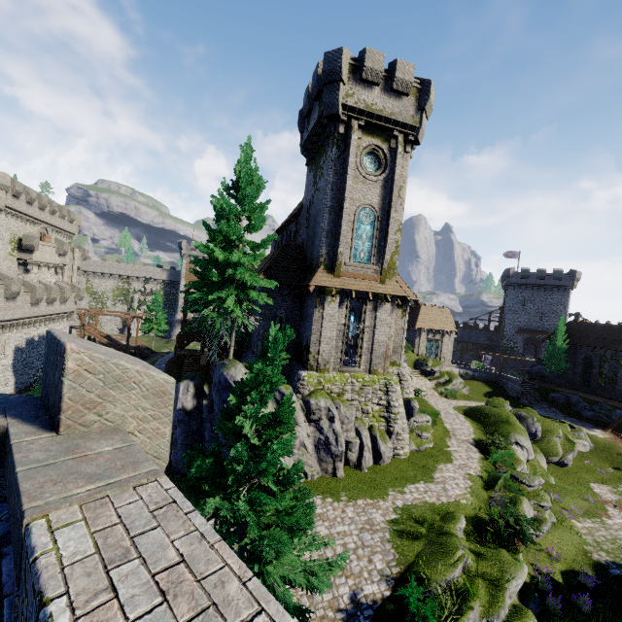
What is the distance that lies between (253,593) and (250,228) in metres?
17.0

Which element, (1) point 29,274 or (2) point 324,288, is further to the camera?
(1) point 29,274

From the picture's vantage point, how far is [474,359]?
66438mm

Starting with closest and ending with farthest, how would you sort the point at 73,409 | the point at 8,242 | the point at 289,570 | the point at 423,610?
the point at 73,409, the point at 289,570, the point at 423,610, the point at 8,242

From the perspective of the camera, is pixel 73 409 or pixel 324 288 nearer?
pixel 73 409

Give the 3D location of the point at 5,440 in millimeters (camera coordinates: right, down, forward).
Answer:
(-3421, 1452, 3480)

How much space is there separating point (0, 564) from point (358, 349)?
19379 millimetres

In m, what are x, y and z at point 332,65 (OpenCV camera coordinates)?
(1.32, -14.86, 18.83)

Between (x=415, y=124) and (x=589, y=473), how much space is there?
31107mm

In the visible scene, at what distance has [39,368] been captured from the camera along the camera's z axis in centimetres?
3419

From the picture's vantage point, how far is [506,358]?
5941 cm

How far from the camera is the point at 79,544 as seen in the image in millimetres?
2033

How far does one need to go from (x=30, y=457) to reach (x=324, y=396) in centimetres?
1676

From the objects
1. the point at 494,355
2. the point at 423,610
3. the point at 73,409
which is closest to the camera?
the point at 73,409

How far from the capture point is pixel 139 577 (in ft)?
6.06

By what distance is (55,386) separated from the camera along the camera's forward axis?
352 cm

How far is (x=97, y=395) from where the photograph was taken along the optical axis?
11.7 feet

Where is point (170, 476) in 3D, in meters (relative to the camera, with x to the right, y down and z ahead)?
(-9.51, 11.22, 21.06)

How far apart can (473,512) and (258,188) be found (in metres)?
21.1

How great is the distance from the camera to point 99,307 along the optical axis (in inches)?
2771

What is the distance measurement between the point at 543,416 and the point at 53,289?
55.2 m

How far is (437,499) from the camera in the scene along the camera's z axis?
1677cm
